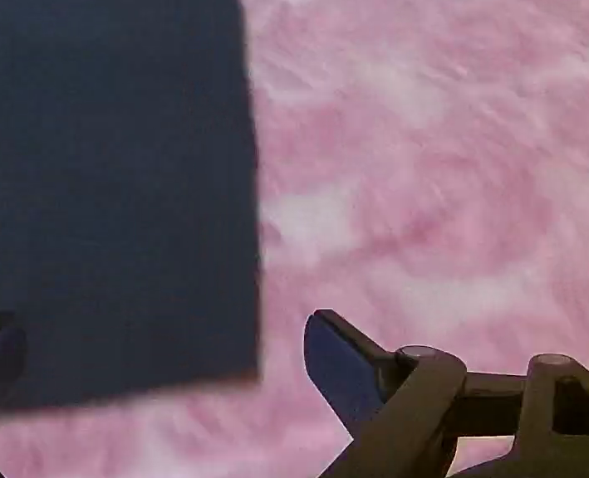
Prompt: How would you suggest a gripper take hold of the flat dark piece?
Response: Pinch it gently by an edge or corner.

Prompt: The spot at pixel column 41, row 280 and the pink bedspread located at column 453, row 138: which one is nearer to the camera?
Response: spot at pixel column 41, row 280

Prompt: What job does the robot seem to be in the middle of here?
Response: It seems to be moving its gripper near a flat dark piece lying on a soft pink surface, perhaps to pick it up or fold it.

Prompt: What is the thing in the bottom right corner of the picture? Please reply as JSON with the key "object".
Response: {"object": "dark gripper finger"}

